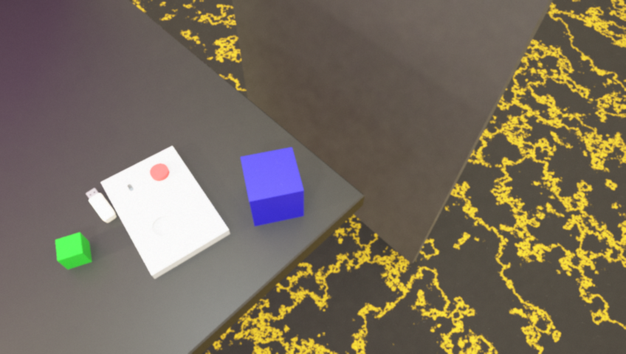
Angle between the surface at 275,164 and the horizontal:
0°
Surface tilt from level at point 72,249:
0°
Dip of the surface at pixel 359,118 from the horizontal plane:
90°
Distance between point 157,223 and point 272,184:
14.6 cm
